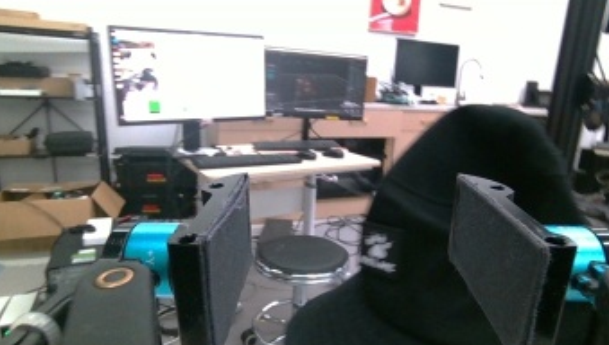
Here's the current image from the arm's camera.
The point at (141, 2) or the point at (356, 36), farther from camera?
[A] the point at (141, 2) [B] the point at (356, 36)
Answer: [B]
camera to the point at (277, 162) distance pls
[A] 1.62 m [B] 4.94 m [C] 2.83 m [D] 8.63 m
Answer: [A]
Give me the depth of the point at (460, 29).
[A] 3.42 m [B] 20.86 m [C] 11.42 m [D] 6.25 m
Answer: [A]
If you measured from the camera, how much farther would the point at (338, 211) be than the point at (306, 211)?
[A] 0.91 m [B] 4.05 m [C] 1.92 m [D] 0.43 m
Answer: [A]
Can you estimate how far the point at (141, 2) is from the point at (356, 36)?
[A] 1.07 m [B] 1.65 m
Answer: [B]
